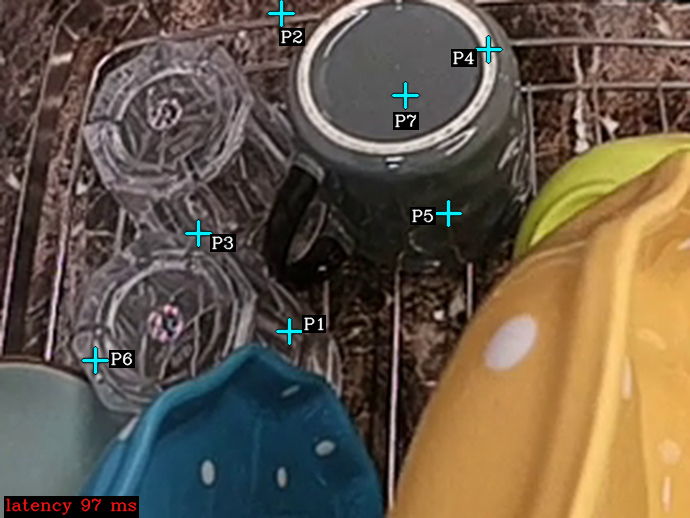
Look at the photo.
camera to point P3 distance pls approximately 30.7 cm
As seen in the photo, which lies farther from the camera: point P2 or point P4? point P2
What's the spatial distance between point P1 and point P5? approximately 7.2 cm
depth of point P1 approximately 31.5 cm
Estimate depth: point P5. approximately 31.5 cm
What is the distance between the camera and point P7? approximately 29.7 cm
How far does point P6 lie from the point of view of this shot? approximately 28.5 cm
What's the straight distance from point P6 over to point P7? approximately 13.9 cm
